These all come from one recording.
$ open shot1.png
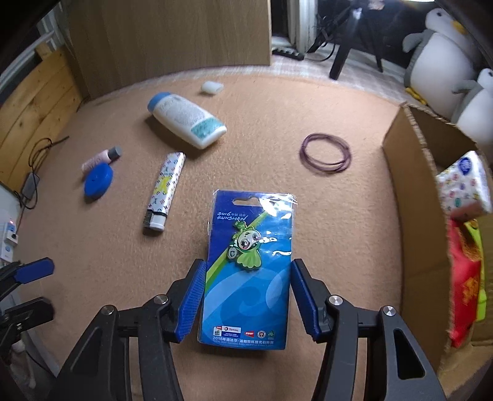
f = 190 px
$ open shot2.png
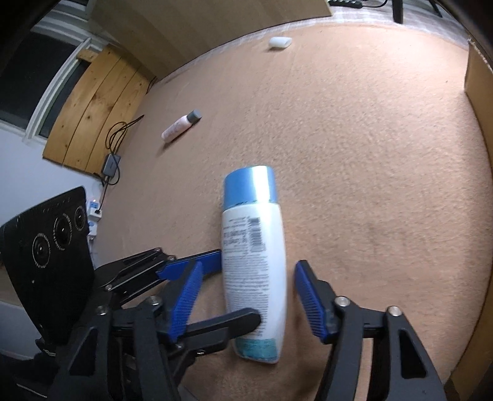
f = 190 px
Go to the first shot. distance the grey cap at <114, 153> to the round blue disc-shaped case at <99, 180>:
4.3 cm
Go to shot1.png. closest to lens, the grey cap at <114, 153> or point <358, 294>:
point <358, 294>
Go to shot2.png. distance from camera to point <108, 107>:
42.7 cm
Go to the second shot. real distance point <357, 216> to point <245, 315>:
9.1 cm
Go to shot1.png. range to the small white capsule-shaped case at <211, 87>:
22.6 cm
